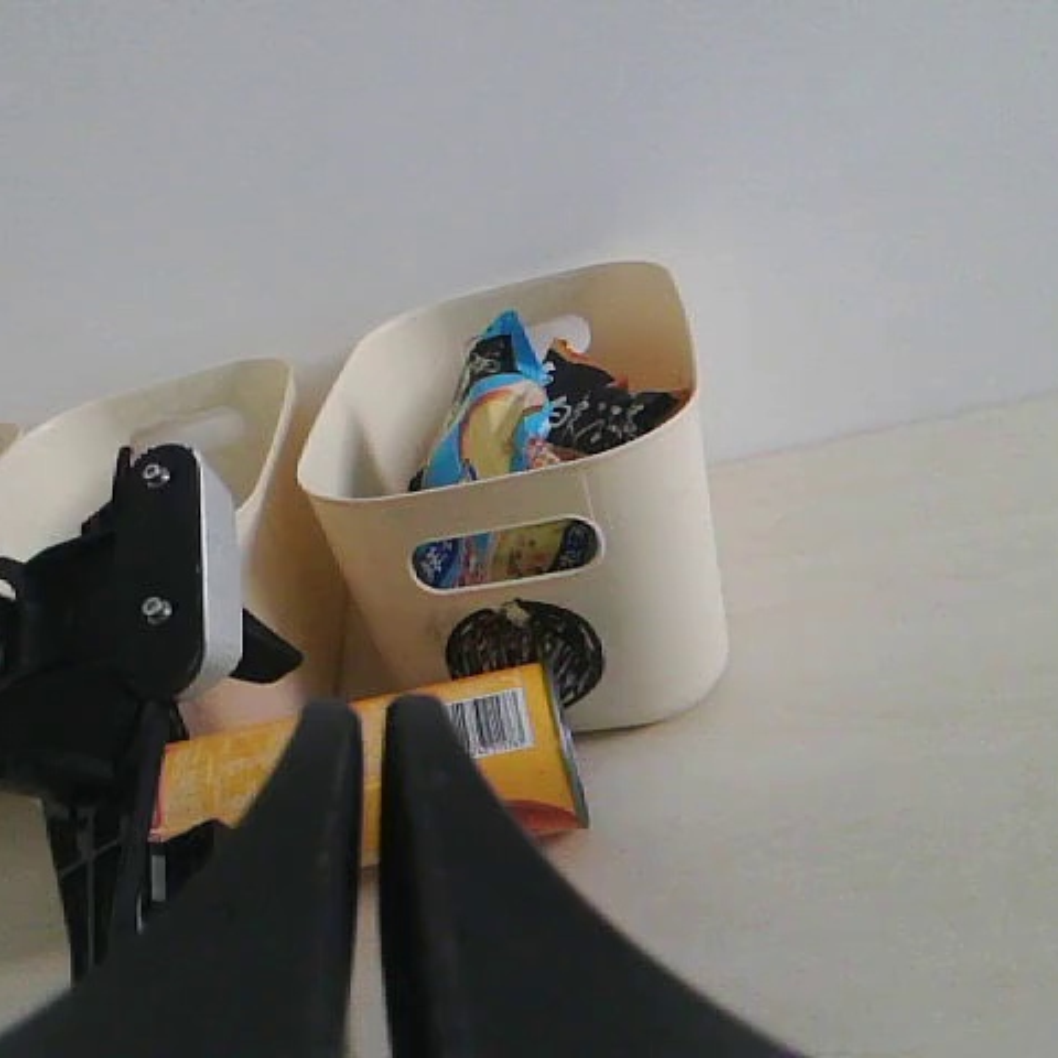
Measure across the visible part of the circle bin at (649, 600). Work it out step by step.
Real size: about 16.1 cm
Edges: (327, 536), (707, 481)
Size in the image = sqrt((707 - 327)^2 + (536 - 481)^2) = 384 px
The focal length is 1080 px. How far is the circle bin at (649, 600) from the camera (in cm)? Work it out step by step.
Distance = focal length * real size / size in the image = 1080 * 16.1 / 384 = 45.3 cm
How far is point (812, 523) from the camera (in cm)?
58.6
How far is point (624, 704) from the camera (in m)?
0.48
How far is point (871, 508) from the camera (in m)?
0.58
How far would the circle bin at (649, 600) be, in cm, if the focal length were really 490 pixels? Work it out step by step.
Distance = focal length * real size / size in the image = 490 * 16.1 / 384 = 20.5 cm
